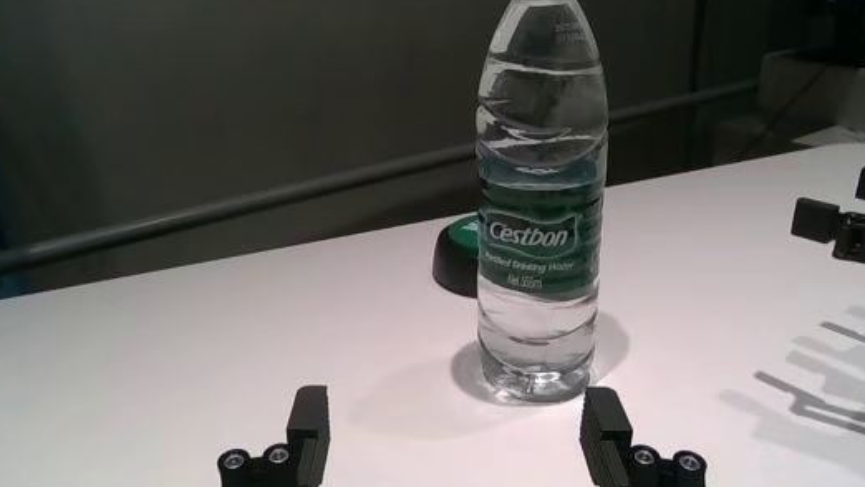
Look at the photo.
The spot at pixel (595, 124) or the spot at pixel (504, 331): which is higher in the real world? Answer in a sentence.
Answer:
The one that's higher is the spot at pixel (595, 124).
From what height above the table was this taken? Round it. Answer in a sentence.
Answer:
The lens's height over the table is 0.23 meters.
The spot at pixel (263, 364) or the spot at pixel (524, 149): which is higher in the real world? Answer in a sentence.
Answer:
Of the spot at pixel (263, 364) and the spot at pixel (524, 149), the spot at pixel (524, 149) is higher.
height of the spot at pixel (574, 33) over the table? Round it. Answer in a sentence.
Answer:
The spot at pixel (574, 33) is 0.19 meters above the table.
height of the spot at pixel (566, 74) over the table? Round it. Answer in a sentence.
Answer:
Relative to the table, the height of the spot at pixel (566, 74) is 0.17 meters.
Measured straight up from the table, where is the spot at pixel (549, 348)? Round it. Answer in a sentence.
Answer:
The spot at pixel (549, 348) is 0.03 meters above the table.
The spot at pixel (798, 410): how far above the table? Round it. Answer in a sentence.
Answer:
Measured up from the table, the spot at pixel (798, 410) is at 0.00 meters.
